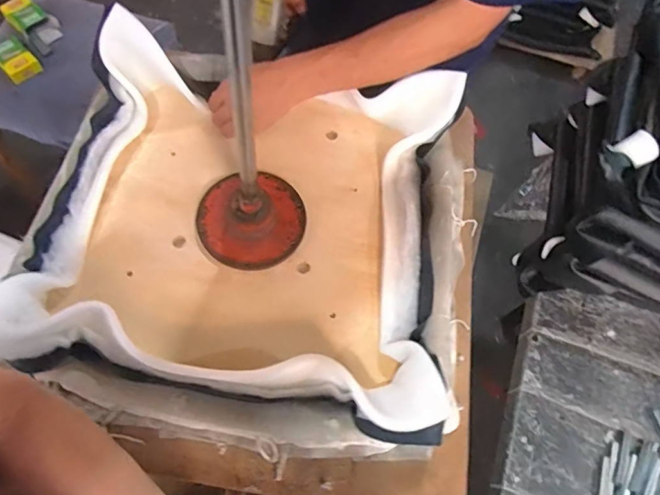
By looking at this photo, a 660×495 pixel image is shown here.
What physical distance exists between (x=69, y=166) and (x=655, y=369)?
1118 mm

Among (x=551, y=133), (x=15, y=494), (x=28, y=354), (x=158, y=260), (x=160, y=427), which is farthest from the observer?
(x=551, y=133)

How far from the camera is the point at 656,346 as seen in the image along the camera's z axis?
39.34 inches

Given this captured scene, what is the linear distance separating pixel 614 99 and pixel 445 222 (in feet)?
1.72

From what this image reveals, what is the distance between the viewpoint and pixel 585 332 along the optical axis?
39.38 inches

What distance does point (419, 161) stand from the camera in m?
0.69

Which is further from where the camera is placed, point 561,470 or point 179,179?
point 561,470

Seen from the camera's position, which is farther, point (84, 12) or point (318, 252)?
point (84, 12)

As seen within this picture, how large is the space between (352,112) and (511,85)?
1838mm

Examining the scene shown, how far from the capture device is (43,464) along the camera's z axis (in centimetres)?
29.7

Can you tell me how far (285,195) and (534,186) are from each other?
0.79 meters

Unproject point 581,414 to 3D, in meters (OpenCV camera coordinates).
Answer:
(0.479, 0.322, 0.927)

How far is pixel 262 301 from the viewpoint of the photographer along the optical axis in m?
0.60

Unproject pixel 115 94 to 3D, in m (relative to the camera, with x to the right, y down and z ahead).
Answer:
(-0.303, -0.215, 0.659)

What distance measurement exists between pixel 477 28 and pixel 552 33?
6.046ft

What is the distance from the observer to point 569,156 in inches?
43.75

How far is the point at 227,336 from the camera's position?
1.902 feet

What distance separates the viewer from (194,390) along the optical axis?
0.51 m

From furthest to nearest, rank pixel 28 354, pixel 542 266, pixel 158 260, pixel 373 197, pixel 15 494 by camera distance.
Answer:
1. pixel 542 266
2. pixel 373 197
3. pixel 158 260
4. pixel 28 354
5. pixel 15 494

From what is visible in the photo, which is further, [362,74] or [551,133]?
[551,133]

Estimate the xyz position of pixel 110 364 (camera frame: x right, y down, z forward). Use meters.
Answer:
(-0.247, 0.132, 0.514)

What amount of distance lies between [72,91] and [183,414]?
111.1 centimetres

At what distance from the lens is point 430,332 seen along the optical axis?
58.9 cm
